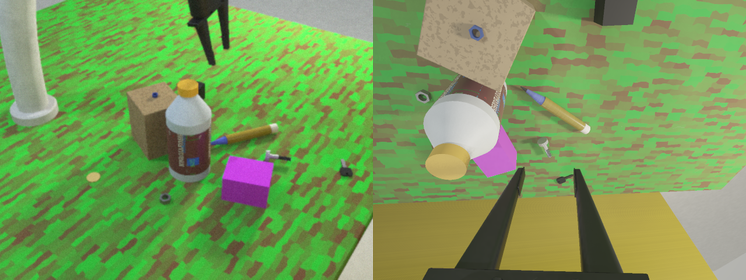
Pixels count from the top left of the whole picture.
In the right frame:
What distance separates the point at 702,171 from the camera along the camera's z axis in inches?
19.35

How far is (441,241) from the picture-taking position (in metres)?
0.570

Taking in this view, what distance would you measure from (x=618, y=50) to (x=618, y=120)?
0.125 metres

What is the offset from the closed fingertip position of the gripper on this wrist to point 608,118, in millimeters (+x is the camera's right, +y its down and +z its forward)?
(98, -67, 185)

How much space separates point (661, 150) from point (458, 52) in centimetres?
41.8

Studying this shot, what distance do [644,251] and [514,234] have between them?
43.3 cm

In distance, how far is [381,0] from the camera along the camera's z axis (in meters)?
0.205

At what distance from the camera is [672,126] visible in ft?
1.240

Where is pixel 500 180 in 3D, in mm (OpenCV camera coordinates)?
(-129, 88, 407)

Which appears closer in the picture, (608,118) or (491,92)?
(491,92)

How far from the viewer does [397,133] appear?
0.306 metres

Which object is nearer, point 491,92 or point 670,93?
point 491,92

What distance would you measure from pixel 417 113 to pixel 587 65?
10.67 inches

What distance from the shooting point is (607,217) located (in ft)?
2.302

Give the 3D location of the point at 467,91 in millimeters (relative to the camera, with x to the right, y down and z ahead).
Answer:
(-93, -49, 189)

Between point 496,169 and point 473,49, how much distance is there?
20.9 cm

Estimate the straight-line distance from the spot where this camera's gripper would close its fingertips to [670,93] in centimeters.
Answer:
28.7

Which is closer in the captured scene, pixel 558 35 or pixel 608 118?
pixel 558 35

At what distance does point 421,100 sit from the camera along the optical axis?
27.0 cm

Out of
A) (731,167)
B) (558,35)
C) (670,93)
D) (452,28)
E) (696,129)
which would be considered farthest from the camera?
(731,167)

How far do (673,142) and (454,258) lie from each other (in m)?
0.656

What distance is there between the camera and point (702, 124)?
15.22 inches

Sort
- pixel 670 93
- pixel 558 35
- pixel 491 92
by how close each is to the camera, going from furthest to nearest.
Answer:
pixel 670 93
pixel 558 35
pixel 491 92

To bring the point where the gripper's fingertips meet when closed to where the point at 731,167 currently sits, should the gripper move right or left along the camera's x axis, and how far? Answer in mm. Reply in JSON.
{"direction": "right", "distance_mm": 463}

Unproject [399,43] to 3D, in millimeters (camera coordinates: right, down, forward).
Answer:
(-198, -119, 231)

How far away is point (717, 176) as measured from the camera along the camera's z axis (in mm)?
513
